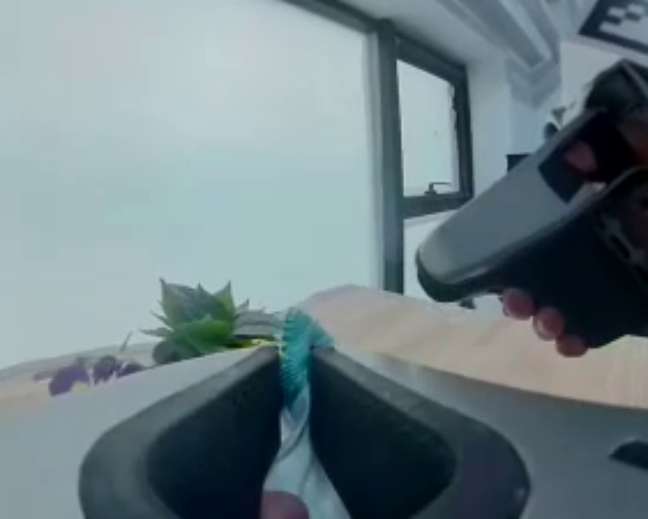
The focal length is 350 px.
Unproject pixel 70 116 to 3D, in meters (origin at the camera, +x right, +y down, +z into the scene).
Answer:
(-0.620, -0.327, 0.667)

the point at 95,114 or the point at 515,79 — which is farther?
the point at 515,79

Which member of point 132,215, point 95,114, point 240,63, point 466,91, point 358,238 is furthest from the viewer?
point 466,91

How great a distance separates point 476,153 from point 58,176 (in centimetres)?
220.4

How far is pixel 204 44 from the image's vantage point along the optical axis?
881 mm

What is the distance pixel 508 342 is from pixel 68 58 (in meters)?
1.136

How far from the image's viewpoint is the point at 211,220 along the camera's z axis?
1.010 m

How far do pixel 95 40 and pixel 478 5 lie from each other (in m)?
1.940

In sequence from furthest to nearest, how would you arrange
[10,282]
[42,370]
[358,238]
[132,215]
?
[358,238] > [132,215] > [10,282] > [42,370]

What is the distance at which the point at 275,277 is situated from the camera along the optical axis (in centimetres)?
122.6

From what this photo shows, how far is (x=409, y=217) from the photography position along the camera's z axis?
1.697m

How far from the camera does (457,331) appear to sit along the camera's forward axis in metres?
0.644

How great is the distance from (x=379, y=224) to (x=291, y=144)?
589 millimetres

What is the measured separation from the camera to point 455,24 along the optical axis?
1398 millimetres

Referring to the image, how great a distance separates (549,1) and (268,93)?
6.454 ft

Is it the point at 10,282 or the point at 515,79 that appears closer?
the point at 10,282

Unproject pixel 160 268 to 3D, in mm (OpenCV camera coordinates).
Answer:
(-453, 38, 916)

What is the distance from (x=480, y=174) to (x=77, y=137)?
2158 mm

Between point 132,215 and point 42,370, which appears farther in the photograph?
point 132,215

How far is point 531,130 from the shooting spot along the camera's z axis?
2385 mm

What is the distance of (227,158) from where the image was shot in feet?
3.326

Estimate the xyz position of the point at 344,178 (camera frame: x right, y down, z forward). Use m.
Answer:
(0.090, -0.333, 1.420)

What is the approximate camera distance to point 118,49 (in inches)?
27.89
